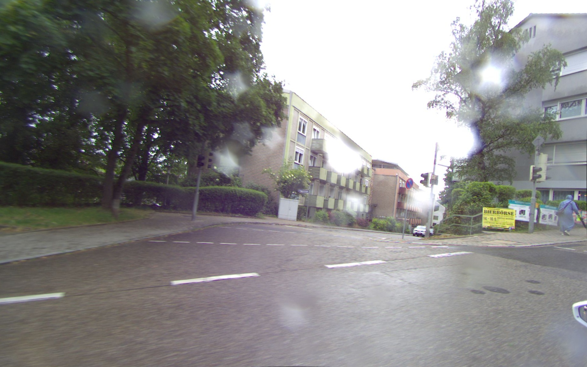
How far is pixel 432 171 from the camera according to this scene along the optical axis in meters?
12.8

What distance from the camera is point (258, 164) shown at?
2755cm

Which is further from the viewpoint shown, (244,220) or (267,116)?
(244,220)

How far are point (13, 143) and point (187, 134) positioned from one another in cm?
1451

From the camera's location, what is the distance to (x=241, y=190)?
60.9 feet

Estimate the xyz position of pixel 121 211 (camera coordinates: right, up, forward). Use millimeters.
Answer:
(-6813, -955, 11801)

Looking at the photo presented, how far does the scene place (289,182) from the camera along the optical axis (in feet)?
78.8

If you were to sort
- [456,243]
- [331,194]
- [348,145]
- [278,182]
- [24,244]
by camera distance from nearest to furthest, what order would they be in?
[24,244] → [456,243] → [278,182] → [331,194] → [348,145]

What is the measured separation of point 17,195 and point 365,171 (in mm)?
40453

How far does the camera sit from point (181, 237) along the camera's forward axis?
9.28m

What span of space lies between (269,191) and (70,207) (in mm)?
14793

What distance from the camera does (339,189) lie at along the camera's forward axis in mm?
40167

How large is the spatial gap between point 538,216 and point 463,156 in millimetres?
8986

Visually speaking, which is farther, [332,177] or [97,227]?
[332,177]

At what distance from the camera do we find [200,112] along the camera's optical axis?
10.2 metres

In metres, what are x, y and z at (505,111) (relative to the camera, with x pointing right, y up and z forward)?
(15.04, 5.11, 21.60)

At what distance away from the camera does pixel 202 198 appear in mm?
17185

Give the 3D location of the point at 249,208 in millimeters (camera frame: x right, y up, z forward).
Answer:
(-3036, -1439, 19509)

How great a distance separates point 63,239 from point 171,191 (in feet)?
25.6

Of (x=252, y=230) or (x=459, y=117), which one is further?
(x=459, y=117)

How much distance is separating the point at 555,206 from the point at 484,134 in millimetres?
7726

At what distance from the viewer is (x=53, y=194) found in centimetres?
1158

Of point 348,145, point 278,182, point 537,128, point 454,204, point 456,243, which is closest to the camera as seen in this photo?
point 456,243
